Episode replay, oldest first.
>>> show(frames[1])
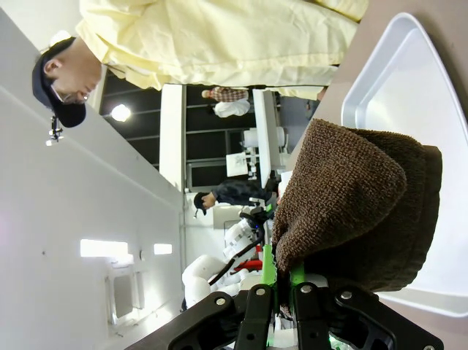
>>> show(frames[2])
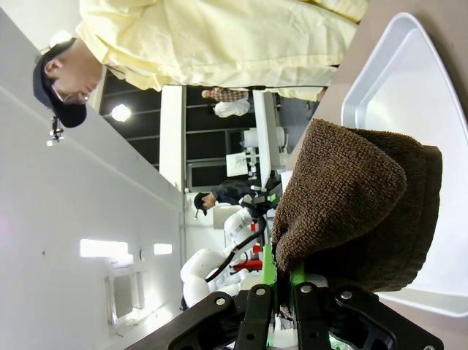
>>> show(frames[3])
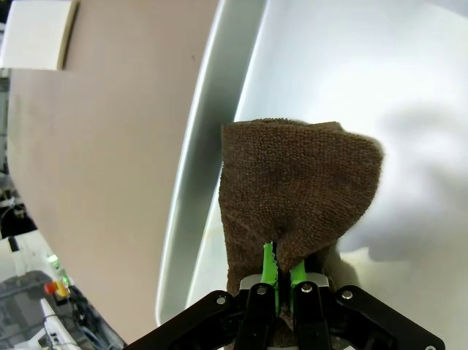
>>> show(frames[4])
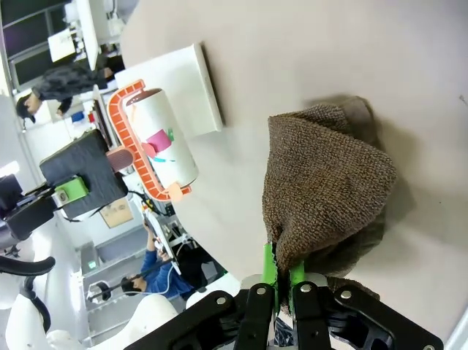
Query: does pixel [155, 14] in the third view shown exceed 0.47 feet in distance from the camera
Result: Yes.
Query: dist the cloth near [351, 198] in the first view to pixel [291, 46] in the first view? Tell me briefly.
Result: I'd say 1.9 feet.
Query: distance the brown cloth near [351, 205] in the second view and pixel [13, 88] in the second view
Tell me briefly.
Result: 7.0 feet or so.
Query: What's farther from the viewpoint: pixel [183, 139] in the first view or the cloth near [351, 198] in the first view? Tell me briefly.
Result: Pixel [183, 139] in the first view is further away.
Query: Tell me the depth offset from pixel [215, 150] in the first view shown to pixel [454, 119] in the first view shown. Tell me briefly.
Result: Roughly -19.6 feet.
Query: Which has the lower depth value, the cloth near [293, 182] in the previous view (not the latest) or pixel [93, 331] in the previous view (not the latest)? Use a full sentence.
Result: It looks like the cloth near [293, 182] in the previous view (not the latest) is nearer.
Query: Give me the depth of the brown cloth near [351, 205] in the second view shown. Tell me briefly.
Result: Maybe 0.3 feet.
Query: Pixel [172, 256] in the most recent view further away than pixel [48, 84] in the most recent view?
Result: Yes.
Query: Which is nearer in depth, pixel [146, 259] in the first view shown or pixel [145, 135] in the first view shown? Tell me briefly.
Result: It's pixel [146, 259] in the first view shown.
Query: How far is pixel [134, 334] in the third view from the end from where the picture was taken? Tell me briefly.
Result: Its depth is about 9.3 feet.
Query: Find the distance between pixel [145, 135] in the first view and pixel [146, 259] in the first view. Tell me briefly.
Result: Roughly 10.3 feet.
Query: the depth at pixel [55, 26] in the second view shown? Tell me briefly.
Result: Roughly 7.3 feet from the viewpoint.
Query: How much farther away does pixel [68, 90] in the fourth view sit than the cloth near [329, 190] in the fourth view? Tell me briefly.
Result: Pixel [68, 90] in the fourth view is 5.0 feet farther back.
